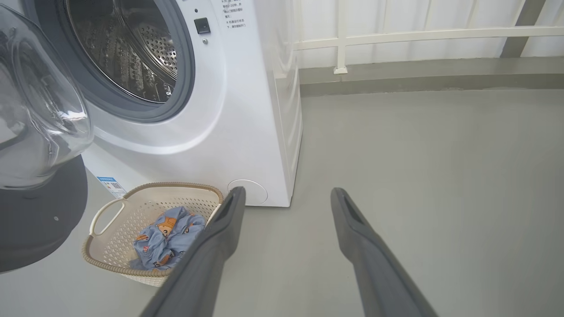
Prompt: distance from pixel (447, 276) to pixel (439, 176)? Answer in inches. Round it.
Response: approx. 11 in

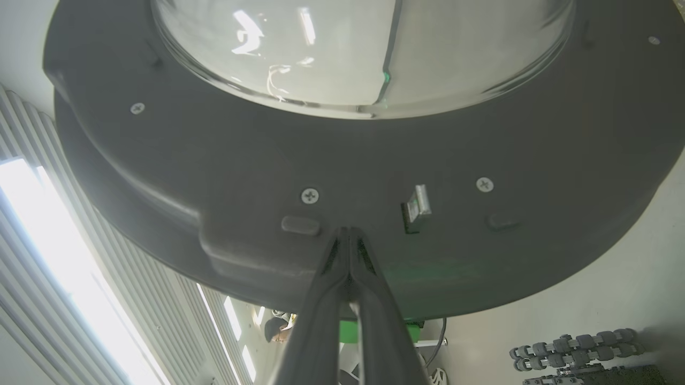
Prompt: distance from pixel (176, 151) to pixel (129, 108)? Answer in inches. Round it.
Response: approx. 2 in

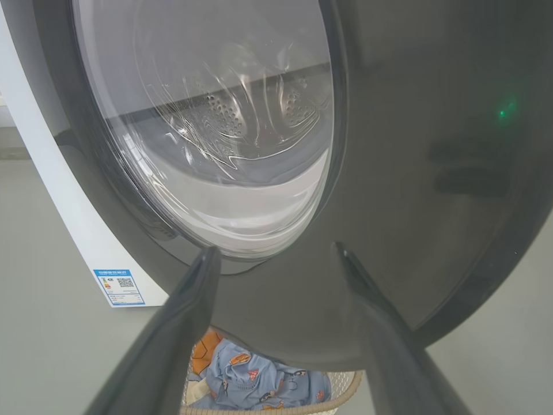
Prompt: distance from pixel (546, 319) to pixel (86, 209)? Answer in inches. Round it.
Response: approx. 36 in

